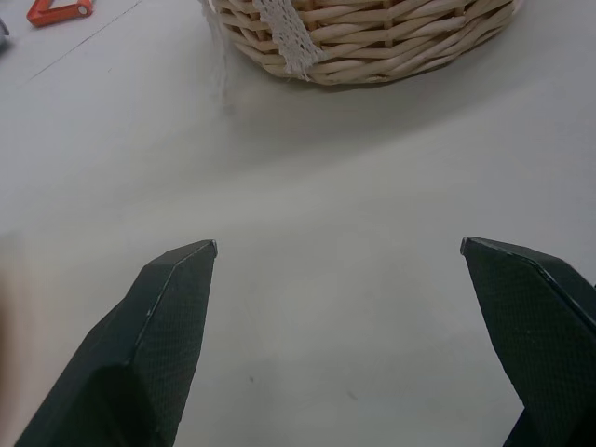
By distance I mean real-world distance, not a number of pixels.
Prompt: Distance between the spot at pixel (467, 85) and the spot at pixel (516, 385) please
Response: ~17.1 centimeters.

Prompt: does the spot at pixel (516, 385) exceed 20 centimeters in distance from the camera
(Y/N)
Response: N.

Prompt: what depth is the spot at pixel (174, 318) at
Response: ~7.0 centimeters.

Prompt: which one is more distant the spot at pixel (467, 85) or the spot at pixel (523, 364)
Response: The spot at pixel (467, 85).

